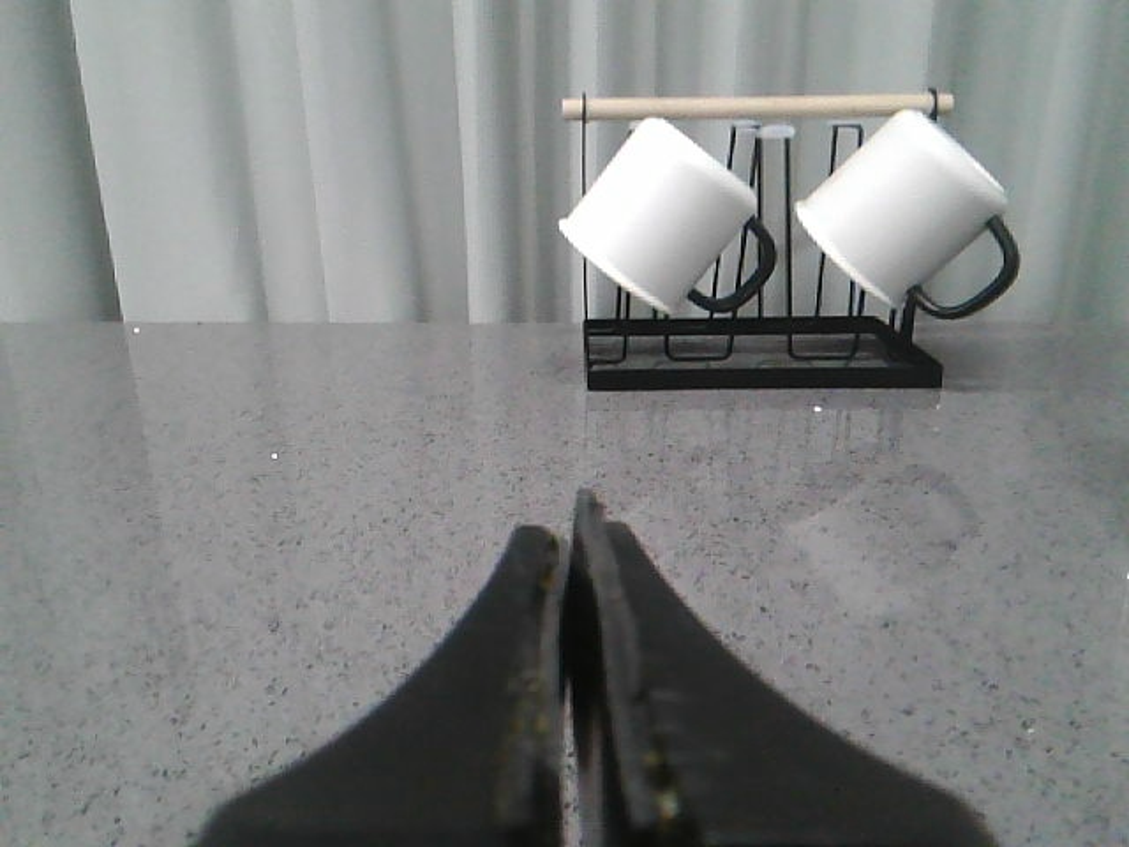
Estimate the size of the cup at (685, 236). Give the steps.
Physical size: about 12.3 cm
Edge pixels: (603, 170), (754, 292)
Size in the image = sqrt((754 - 603)^2 + (292 - 170)^2) = 194 px
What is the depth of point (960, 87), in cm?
67.3
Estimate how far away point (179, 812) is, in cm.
23.8
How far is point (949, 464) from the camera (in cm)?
44.7
